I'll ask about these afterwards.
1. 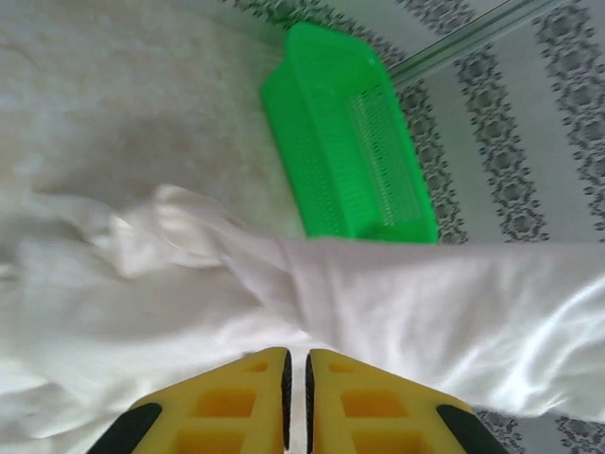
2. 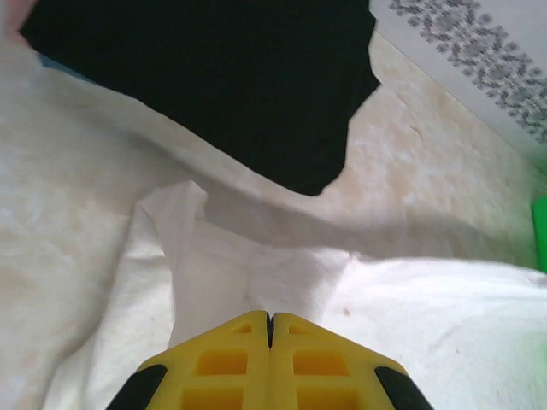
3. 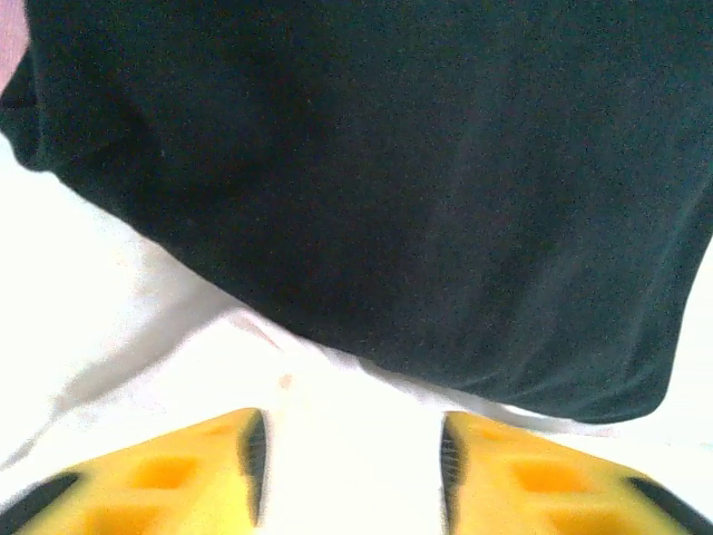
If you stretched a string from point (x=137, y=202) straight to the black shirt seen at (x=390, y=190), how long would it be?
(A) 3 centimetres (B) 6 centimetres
B
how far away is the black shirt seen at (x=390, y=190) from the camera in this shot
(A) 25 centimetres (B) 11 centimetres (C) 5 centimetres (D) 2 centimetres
B
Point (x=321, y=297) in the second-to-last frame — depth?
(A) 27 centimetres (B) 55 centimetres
A
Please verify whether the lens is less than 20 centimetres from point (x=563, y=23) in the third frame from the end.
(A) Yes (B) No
B
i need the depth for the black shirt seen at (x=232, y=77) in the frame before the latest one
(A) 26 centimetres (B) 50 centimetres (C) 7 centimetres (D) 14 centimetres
A
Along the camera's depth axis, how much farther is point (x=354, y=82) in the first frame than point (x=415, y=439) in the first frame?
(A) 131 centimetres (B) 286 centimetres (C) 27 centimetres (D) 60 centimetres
D
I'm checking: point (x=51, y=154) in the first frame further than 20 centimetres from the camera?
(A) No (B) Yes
B
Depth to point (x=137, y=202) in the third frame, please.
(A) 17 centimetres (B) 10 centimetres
B
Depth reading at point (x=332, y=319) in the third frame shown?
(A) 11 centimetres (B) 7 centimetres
A
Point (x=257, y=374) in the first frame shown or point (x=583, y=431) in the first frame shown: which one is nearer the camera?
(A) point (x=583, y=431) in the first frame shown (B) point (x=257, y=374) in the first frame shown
B
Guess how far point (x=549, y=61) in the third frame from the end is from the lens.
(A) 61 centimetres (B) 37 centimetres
A
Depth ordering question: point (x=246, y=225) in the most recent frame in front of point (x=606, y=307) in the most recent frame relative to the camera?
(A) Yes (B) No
A
